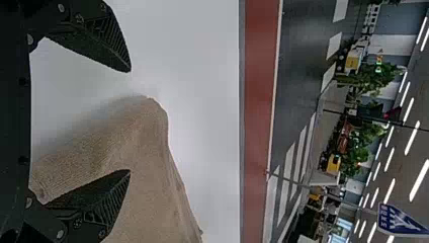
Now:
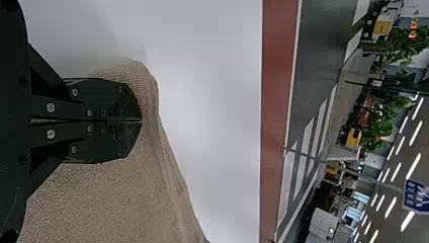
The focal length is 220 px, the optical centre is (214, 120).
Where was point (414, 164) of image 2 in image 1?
[390, 189]
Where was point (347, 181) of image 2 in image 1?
[330, 208]
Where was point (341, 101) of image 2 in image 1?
[320, 128]
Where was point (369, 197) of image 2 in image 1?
[352, 224]
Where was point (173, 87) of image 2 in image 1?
[173, 112]
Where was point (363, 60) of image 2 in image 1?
[338, 90]
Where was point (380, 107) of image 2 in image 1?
[357, 135]
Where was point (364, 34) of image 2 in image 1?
[338, 68]
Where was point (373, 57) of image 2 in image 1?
[347, 88]
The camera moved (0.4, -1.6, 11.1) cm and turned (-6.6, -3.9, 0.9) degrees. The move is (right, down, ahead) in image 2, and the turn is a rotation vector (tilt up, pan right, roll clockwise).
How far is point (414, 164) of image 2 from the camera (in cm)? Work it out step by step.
Match in image 1: (390, 189)
Lens distortion: small
Corrected for the turn = (390, 189) rotated by (6.6, 3.9, -0.9) degrees = (411, 162)
Shift in x = 411 - 414 = -3 px, too small to triangulate
Estimated depth: about 702.5 cm
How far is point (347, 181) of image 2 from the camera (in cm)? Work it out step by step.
Match in image 1: (330, 208)
Lens distortion: small
Corrected for the turn = (330, 208) rotated by (6.6, 3.9, -0.9) degrees = (346, 181)
Shift in x = 346 - 347 = -1 px, too small to triangulate
Estimated depth: about 869.6 cm
